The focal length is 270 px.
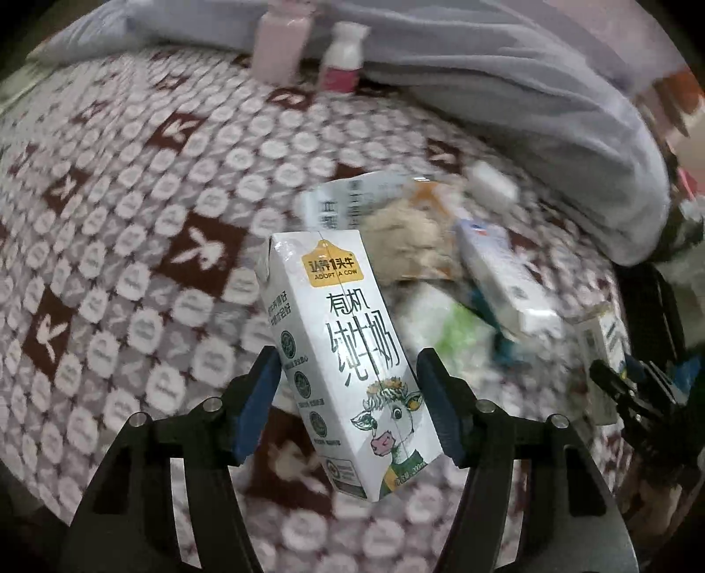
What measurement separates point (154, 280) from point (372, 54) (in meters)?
0.349

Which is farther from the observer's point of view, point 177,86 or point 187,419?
point 177,86

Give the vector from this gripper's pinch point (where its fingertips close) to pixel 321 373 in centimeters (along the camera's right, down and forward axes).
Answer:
(-0.9, -0.5, -3.9)

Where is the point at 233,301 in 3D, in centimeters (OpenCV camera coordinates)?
(-7.3, 0.9, 16.2)

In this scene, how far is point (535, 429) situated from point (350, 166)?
0.824 ft

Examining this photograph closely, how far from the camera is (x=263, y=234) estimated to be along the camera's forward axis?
0.190 metres

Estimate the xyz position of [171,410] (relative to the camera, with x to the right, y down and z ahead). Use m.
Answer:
(-0.101, 0.070, 0.120)

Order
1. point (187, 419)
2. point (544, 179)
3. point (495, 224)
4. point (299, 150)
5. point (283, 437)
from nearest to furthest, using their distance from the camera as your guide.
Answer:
1. point (187, 419)
2. point (283, 437)
3. point (299, 150)
4. point (495, 224)
5. point (544, 179)

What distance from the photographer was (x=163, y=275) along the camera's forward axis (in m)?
0.152

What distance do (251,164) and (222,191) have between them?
4.0 centimetres

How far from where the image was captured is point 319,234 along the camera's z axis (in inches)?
4.65

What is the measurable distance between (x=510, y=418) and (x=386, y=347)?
5.6 cm

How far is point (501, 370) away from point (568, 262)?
0.197m

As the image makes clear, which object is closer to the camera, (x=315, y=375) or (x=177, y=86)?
(x=315, y=375)

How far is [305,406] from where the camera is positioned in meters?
0.101

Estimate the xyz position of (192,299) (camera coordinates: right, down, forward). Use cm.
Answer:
(-9.9, 0.7, 15.3)

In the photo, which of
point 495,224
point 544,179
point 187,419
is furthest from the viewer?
point 544,179

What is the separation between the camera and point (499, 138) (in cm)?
31.1

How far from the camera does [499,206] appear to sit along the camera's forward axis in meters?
0.258

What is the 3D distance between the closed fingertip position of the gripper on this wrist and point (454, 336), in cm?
8.2

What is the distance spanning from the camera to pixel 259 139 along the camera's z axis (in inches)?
8.84

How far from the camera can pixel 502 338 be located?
183 millimetres

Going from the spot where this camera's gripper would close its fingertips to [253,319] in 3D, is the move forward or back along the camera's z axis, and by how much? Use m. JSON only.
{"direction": "forward", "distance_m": 0.030}

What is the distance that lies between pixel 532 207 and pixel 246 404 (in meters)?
0.375

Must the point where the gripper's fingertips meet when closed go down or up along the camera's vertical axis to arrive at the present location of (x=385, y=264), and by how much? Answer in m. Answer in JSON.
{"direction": "up", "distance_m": 0.050}

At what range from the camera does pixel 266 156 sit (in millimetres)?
220

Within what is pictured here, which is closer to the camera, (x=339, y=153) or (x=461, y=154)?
(x=339, y=153)
